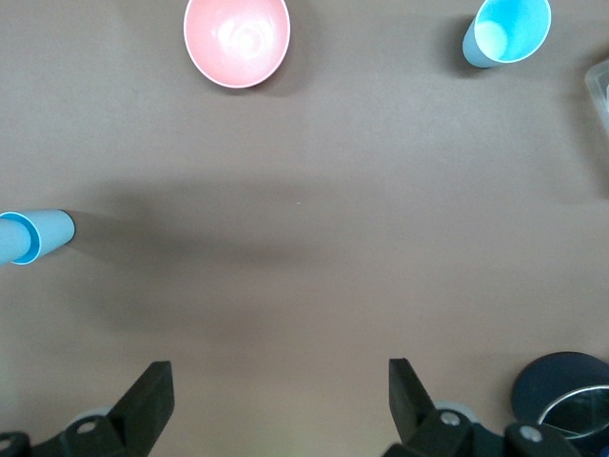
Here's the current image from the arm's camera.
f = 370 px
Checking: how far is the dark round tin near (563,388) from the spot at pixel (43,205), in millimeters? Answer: around 818 millimeters
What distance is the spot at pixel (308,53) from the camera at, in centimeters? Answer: around 49 centimeters
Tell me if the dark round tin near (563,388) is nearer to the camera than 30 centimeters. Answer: no
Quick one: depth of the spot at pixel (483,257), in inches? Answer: around 21 inches
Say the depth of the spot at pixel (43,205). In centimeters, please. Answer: around 60 centimeters
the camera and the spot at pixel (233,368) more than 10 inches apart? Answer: yes
